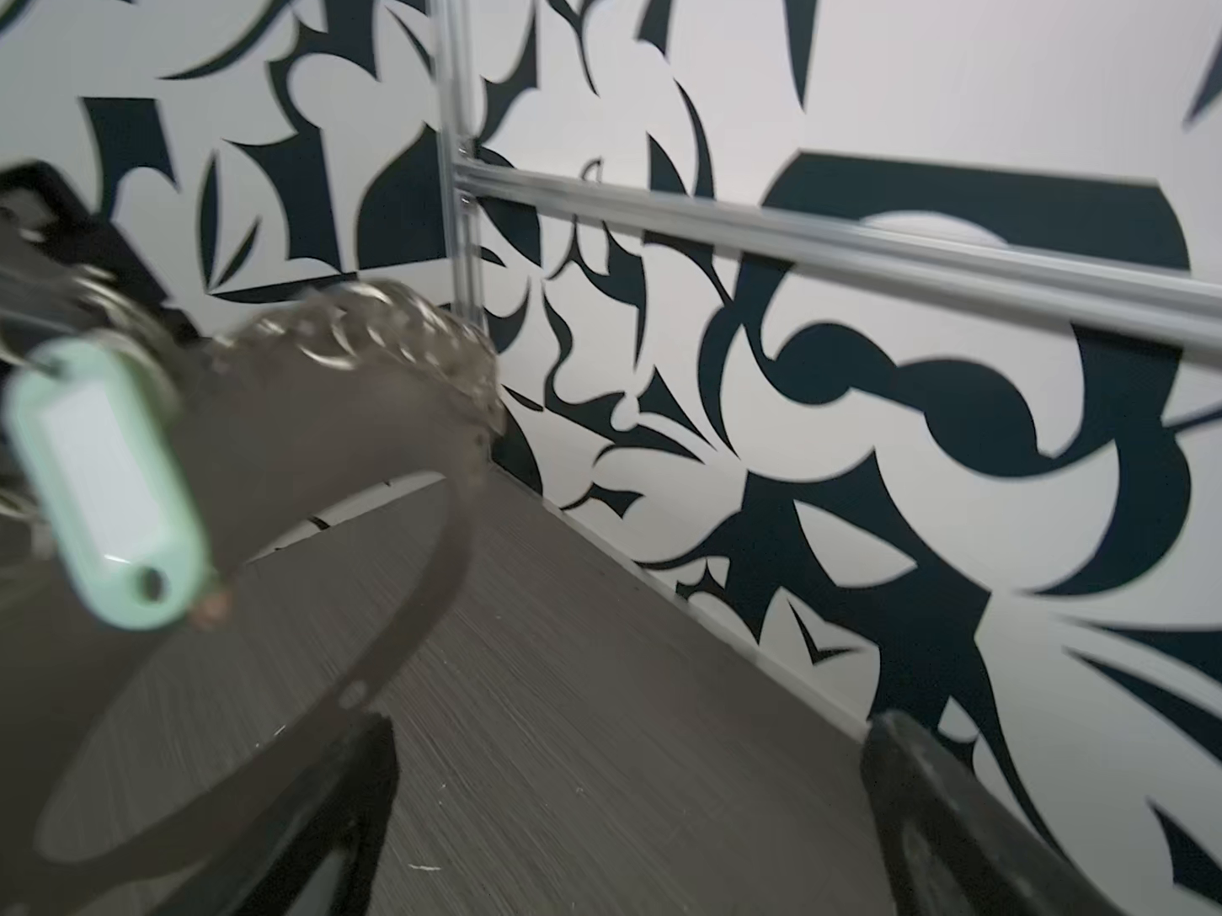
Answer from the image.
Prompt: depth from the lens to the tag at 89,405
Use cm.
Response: About 9.7 cm.

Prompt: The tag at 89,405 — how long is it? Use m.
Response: About 0.053 m.

